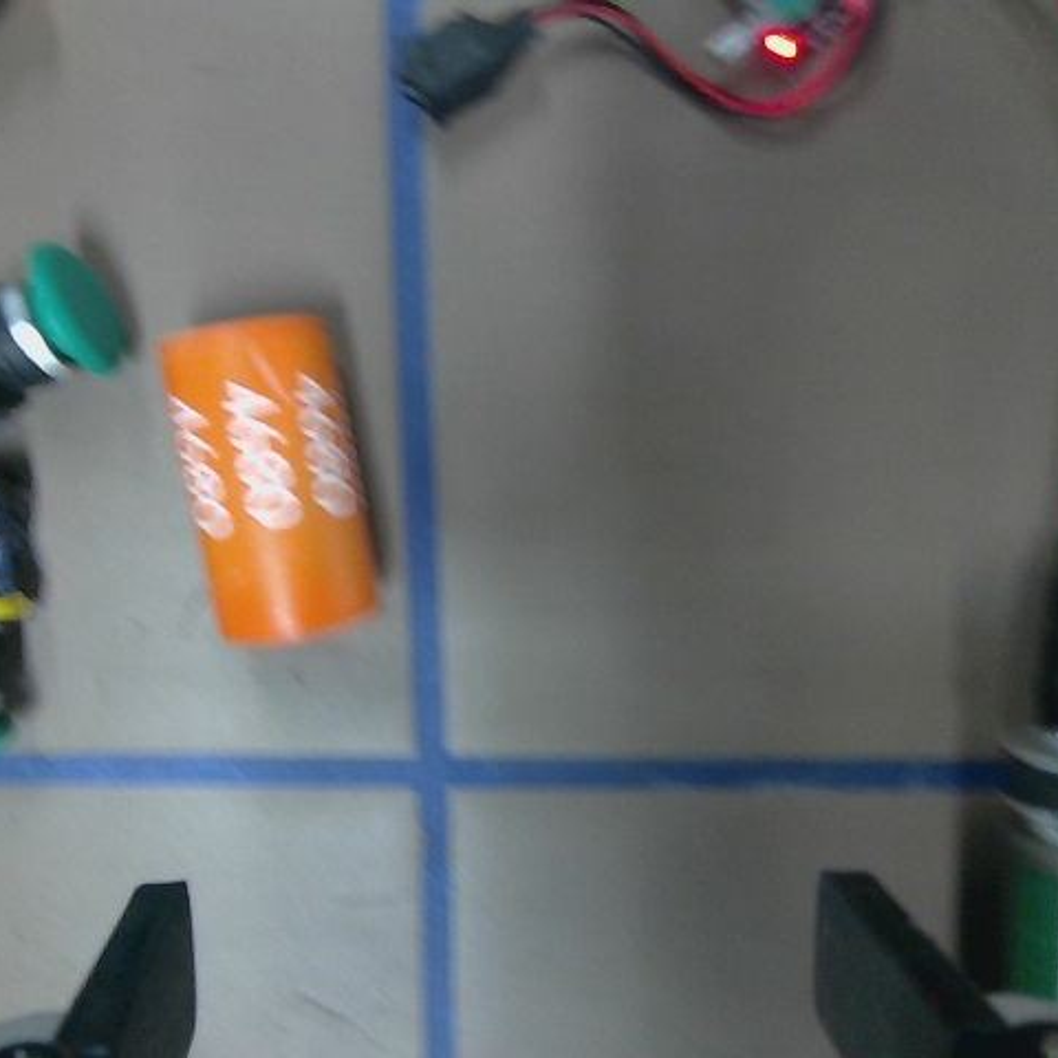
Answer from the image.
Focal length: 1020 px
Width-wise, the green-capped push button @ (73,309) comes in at 4 centimeters.
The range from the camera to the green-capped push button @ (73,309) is 27 centimeters.
